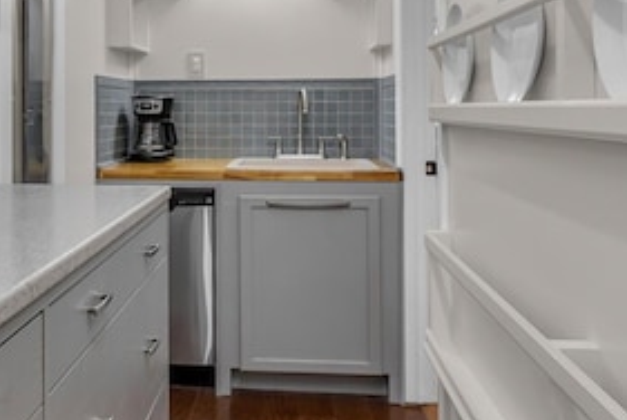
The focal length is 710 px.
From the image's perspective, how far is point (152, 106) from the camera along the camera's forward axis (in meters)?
3.43

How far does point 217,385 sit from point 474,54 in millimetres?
2018

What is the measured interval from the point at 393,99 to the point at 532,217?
6.18 feet

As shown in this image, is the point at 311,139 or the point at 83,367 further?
the point at 311,139

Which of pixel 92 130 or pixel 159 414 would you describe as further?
pixel 92 130

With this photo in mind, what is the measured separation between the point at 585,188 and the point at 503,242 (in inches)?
15.1

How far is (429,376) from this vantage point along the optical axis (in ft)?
10.4

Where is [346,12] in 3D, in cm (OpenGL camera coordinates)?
(17, 102, -365)

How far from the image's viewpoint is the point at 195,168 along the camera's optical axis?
311 centimetres

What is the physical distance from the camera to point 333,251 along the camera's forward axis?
3058 millimetres

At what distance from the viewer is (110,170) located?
2934 mm

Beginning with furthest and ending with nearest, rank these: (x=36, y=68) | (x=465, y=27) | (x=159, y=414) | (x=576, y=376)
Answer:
(x=36, y=68), (x=159, y=414), (x=465, y=27), (x=576, y=376)

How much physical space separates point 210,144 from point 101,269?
99.0 inches

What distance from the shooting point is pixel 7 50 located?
1.92 m

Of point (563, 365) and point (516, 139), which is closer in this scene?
point (563, 365)

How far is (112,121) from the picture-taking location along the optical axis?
3.18 metres

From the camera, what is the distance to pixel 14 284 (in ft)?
2.73

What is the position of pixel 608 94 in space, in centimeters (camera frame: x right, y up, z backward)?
(35, 15, -95)

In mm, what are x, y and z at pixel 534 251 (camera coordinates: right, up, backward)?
(347, -58, -1273)

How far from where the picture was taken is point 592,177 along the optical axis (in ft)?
3.40

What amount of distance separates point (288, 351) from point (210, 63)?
1498mm

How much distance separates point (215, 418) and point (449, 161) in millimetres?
1595

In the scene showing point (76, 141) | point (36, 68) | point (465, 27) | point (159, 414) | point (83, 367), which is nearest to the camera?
point (83, 367)
